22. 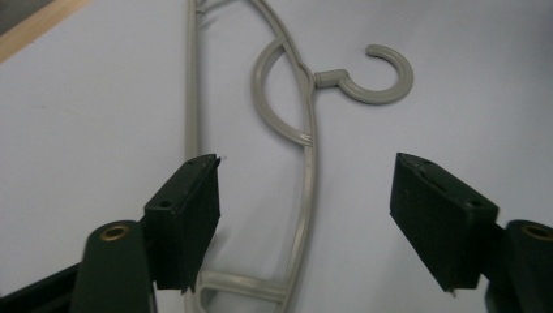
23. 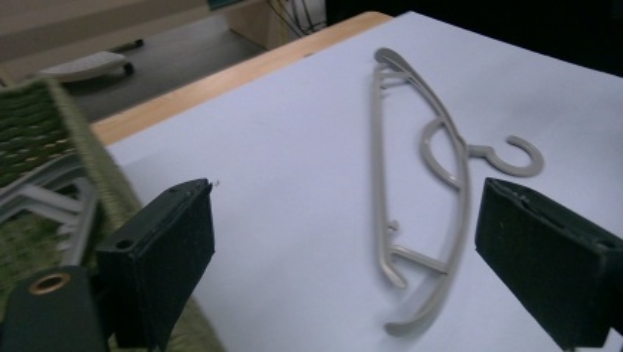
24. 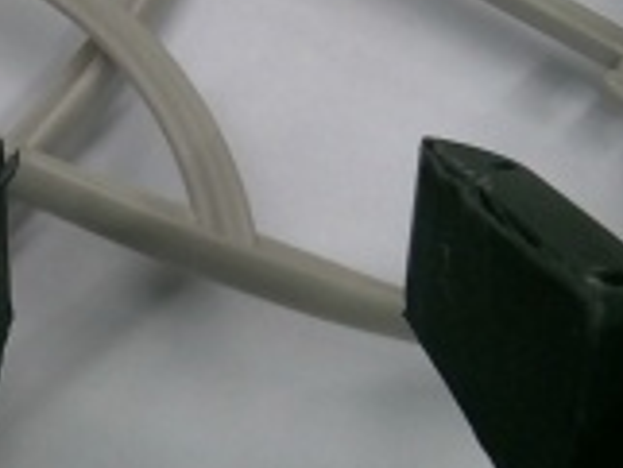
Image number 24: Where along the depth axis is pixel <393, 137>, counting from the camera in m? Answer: 0.176 meters
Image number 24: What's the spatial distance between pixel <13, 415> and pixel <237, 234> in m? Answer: 0.047 meters
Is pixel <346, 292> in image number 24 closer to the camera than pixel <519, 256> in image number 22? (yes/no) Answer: no
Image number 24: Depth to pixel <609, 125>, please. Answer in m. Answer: 0.195 meters
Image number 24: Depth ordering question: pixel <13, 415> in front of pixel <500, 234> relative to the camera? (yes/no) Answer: no
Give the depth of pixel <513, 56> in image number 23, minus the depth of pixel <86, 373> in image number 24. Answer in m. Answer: 0.373 meters
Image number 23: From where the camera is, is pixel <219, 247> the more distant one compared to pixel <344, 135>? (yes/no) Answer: no
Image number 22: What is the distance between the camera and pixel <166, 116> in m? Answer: 0.239 meters
